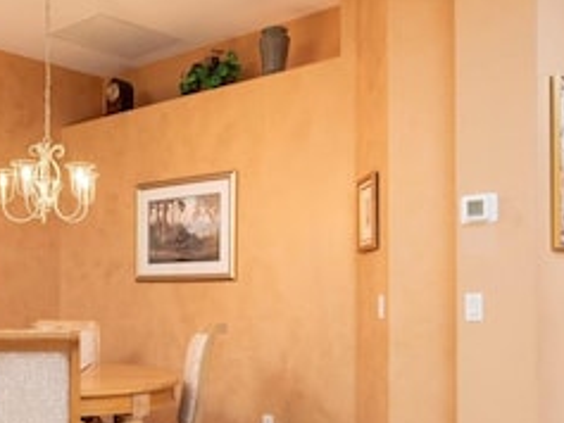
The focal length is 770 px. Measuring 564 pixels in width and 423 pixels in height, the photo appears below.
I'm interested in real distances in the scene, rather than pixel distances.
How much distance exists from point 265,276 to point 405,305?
1236 millimetres

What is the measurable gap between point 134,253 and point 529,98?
2868mm

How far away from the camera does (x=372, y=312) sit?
13.1 feet

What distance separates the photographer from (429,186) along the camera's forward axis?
3594mm

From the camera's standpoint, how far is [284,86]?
4691mm

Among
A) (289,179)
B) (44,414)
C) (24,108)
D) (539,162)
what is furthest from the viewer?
(24,108)

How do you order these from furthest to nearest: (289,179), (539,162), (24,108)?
(24,108) > (289,179) > (539,162)

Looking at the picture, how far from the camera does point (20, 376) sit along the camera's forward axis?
107 inches

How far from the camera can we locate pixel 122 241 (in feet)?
17.5

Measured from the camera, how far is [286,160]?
15.3 feet

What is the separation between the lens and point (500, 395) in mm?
3182

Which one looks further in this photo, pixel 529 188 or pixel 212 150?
pixel 212 150

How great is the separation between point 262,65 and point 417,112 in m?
1.59

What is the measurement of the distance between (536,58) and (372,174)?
0.98m

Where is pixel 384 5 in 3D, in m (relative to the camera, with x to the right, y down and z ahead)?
(0.44, -0.95, 3.90)

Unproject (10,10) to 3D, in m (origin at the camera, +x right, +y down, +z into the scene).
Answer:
(-1.67, -1.24, 4.65)

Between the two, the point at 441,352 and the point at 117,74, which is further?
the point at 117,74

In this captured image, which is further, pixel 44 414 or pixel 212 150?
pixel 212 150

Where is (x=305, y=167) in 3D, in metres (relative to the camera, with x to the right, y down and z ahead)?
(0.11, -0.24, 4.57)

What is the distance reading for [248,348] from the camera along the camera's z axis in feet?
15.4

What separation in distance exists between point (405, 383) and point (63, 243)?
3.03 m

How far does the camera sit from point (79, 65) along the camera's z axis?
19.1ft

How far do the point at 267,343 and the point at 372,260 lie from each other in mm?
950
